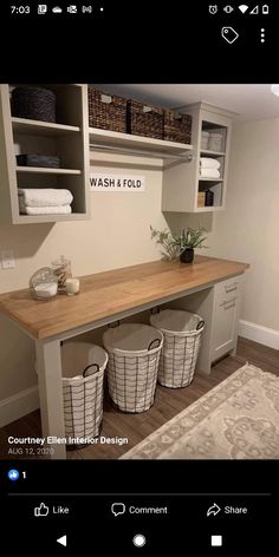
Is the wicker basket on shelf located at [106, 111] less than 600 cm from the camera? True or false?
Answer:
True
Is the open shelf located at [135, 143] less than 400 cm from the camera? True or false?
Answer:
True
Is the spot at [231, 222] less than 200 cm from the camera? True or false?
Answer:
False
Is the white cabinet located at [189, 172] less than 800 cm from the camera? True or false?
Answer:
True
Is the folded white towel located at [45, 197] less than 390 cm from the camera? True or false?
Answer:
True
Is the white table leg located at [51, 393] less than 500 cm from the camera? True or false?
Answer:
True
